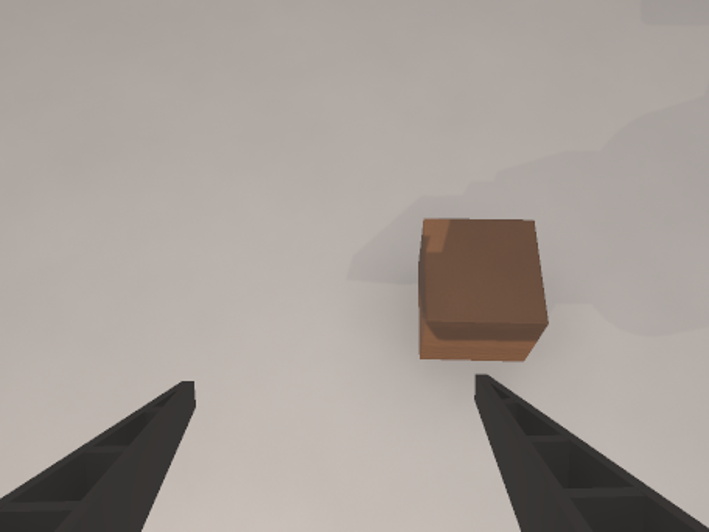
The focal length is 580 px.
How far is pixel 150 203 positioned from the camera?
0.294 m

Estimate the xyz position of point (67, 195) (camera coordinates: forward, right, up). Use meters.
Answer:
(0.298, -0.147, 0.036)

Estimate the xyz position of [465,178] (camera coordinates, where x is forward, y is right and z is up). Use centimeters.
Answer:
(29.3, 5.7, 4.5)

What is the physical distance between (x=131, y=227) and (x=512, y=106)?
21.0 centimetres

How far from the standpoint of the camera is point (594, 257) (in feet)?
0.886

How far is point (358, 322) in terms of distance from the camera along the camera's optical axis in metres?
0.260

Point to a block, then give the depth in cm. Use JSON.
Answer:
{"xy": [479, 290], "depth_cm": 21.7}

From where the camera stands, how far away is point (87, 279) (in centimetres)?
27.6

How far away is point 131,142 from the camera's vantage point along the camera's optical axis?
1.026 feet

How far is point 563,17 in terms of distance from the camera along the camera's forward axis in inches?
13.57

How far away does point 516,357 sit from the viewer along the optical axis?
0.243m

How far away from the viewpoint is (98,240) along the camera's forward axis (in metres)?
0.285
